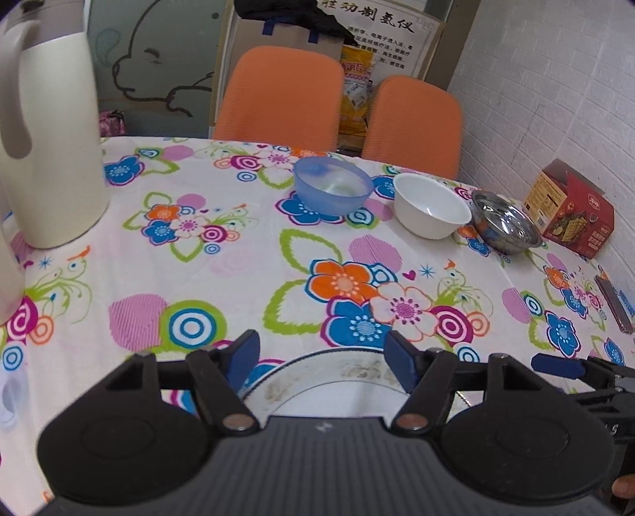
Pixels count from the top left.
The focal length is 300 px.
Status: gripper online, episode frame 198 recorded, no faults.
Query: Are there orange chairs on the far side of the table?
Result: Yes, there are two orange chairs on the far side of the table.
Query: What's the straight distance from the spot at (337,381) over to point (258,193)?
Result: 258 mm
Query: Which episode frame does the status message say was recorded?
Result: Frame 198
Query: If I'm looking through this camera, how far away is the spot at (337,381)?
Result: 184 mm
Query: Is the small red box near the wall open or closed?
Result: The red box's top flap is open.
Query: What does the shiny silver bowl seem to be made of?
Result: It seems to be made of metal, likely stainless steel.
